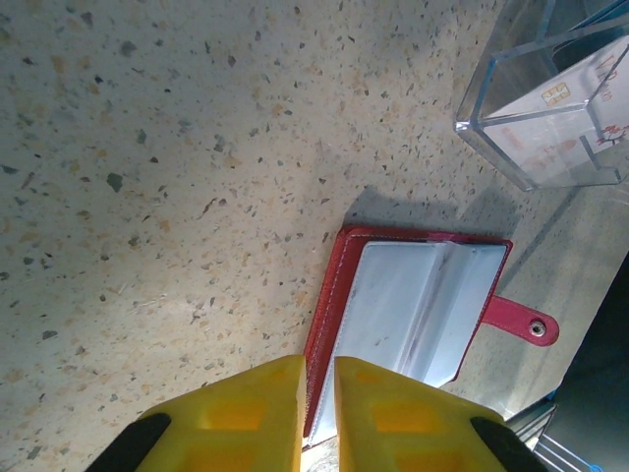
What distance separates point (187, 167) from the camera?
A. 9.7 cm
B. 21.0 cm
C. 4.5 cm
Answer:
A.
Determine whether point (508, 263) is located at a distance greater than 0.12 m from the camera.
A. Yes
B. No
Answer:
A.
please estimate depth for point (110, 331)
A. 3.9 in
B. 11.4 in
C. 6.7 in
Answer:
A.
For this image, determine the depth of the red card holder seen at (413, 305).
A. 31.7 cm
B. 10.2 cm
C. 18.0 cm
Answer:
C.
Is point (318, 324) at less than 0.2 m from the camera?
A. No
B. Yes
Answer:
B.
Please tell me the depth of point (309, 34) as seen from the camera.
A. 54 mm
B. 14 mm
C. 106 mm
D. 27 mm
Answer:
C.
